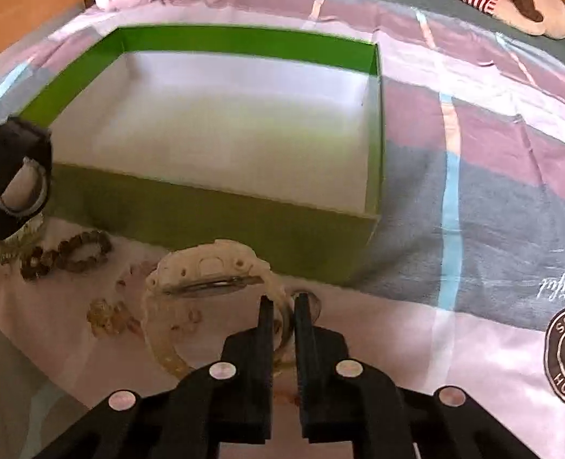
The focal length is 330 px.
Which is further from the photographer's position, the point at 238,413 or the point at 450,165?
the point at 450,165

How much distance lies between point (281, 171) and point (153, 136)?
12.5cm

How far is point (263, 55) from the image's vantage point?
0.955 feet

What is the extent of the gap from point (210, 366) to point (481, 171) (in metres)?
0.29

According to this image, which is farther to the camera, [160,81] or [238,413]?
[160,81]

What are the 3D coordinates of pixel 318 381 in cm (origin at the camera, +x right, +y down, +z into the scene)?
(0.9, 3.8, 7.7)

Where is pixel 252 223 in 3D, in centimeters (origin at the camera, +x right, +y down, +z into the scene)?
(-1.5, -0.3, 16.8)

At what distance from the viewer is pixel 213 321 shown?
0.618 feet

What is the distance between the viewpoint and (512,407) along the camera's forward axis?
15.4 centimetres

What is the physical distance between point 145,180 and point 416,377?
18.5cm

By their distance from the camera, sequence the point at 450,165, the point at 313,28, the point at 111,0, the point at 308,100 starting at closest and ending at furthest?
the point at 450,165 → the point at 308,100 → the point at 313,28 → the point at 111,0

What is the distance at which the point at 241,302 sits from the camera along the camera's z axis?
0.640 feet

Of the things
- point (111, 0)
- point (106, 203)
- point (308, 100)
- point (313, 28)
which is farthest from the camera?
point (111, 0)

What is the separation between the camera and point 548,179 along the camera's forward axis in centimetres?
27.0

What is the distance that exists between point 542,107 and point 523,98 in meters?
0.04

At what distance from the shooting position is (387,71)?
0.36 m

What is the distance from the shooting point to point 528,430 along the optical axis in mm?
143

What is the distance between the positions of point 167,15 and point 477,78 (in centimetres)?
51.1

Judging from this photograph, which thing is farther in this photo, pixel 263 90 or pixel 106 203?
pixel 263 90

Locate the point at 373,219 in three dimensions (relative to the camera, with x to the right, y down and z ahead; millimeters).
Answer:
(41, -5, 146)

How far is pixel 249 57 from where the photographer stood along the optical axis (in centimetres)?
29.5

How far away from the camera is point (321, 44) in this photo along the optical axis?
270mm

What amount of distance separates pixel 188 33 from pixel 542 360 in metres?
0.42
